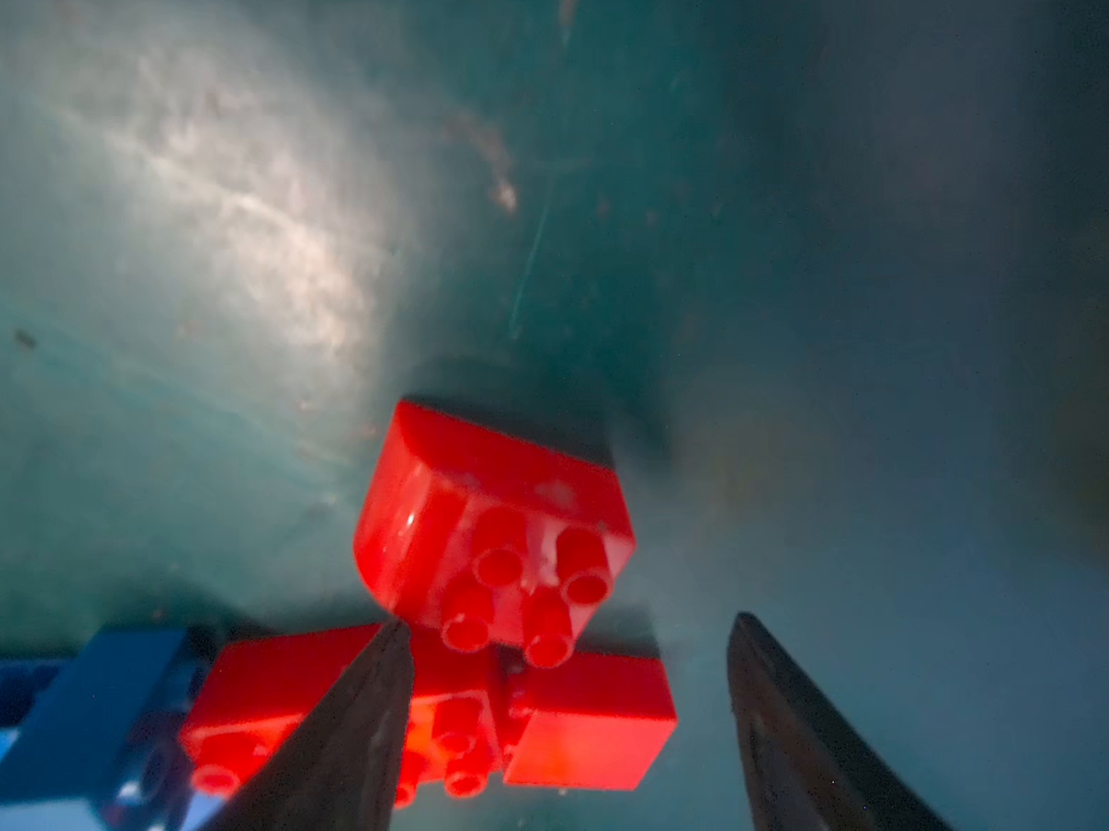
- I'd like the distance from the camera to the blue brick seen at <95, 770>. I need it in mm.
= 85
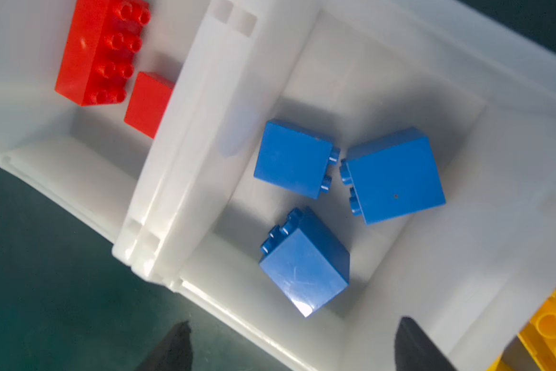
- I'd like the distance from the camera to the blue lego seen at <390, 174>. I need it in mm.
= 152
